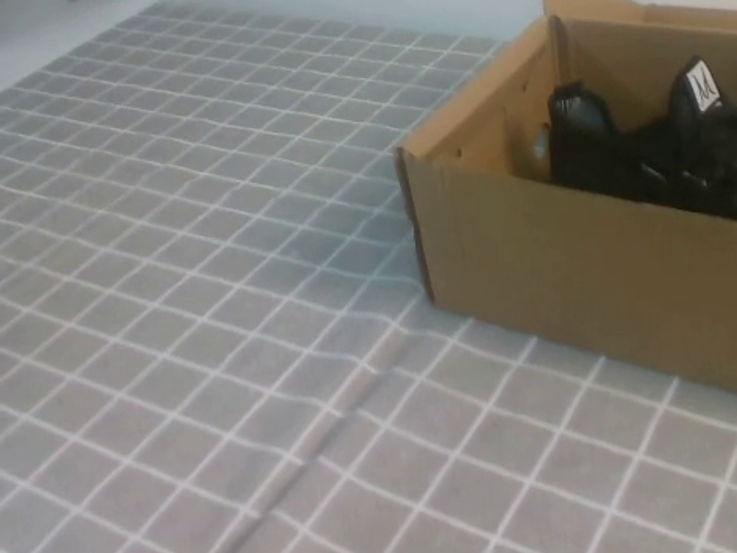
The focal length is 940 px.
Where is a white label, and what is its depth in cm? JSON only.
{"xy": [701, 78], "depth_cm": 62.1}
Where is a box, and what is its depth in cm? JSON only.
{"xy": [680, 292], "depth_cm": 52.5}
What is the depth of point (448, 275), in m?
0.63
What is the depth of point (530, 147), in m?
0.73
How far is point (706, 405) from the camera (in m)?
0.55
